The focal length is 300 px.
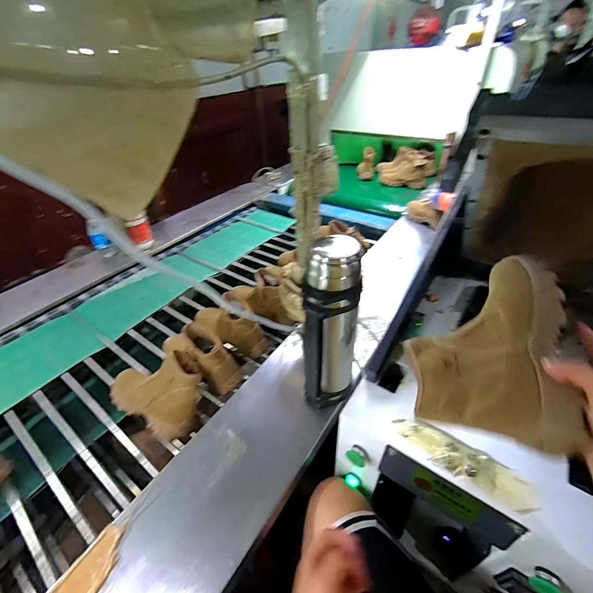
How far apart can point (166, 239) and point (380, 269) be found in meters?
0.989

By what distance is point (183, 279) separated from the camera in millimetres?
1226

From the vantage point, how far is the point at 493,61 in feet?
4.817

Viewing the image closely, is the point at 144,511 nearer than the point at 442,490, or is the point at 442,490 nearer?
the point at 442,490

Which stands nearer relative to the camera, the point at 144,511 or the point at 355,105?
the point at 144,511

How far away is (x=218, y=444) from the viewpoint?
665 mm

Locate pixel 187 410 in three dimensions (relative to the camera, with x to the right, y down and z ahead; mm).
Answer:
(-257, 268, 707)

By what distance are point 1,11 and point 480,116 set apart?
489 mm

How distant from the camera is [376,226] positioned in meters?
1.456

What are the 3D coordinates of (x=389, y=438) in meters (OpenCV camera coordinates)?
(0.160, 0.246, 0.519)

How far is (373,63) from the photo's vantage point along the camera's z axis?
5.870 ft

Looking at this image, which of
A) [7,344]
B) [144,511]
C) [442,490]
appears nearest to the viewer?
[442,490]

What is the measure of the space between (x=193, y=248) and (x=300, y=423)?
1022 millimetres

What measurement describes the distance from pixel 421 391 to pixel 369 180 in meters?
1.796

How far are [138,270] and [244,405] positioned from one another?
0.849 meters

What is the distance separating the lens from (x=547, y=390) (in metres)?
0.324

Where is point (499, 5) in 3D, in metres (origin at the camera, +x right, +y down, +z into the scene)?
(0.934, -1.338, 1.383)

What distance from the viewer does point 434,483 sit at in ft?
1.608

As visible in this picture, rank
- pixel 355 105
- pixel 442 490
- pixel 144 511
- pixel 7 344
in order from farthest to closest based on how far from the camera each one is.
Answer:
1. pixel 355 105
2. pixel 7 344
3. pixel 144 511
4. pixel 442 490

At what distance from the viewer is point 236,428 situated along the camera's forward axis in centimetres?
68.5

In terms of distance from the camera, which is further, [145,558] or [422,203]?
[422,203]

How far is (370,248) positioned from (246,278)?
553 millimetres

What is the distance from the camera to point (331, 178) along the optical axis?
2.018ft
